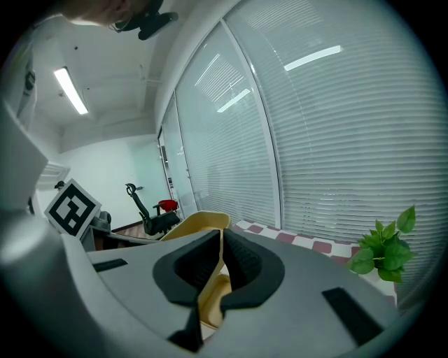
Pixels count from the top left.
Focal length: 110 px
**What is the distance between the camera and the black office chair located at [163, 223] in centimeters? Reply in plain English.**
Close to 136.9 cm.

